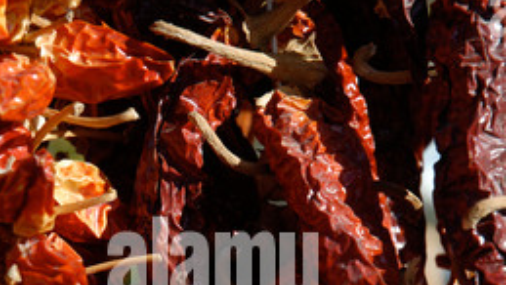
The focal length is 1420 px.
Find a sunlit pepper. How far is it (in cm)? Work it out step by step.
Position in the image: (102, 63)
Opposite edges: (42, 51), (170, 75)
Size in the image = sqrt((170 - 42)^2 + (75 - 51)^2) = 130 px
Physical size ≈ 3.4 cm
Distance from the camera = focal length * physical size / size in the image = 1420 * 3.4 / 130 = 37.1 cm
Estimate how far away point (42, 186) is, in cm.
34.2
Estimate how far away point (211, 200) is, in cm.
38.1
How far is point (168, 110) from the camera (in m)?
0.375
